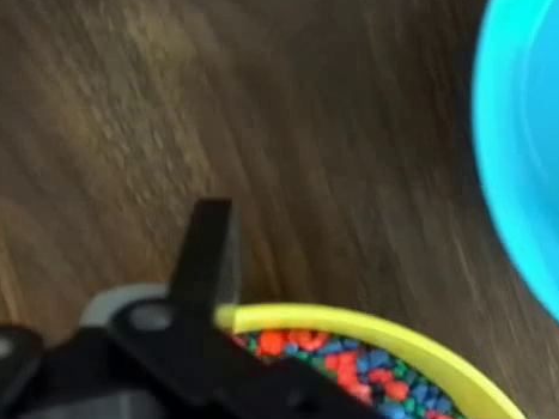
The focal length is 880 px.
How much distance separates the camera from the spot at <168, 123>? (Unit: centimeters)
30.1 cm.
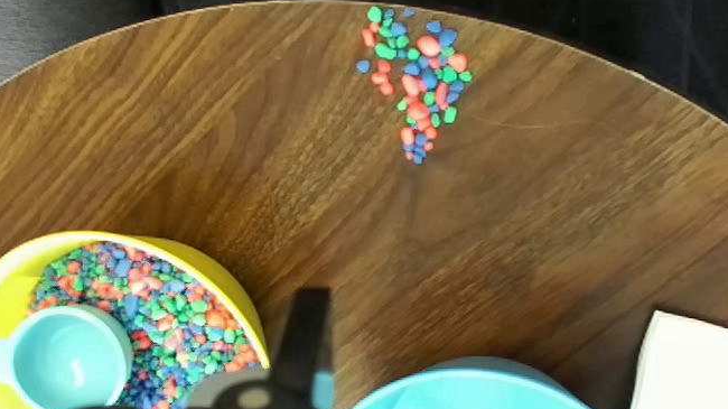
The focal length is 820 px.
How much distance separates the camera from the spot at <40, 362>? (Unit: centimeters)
44.1 cm.
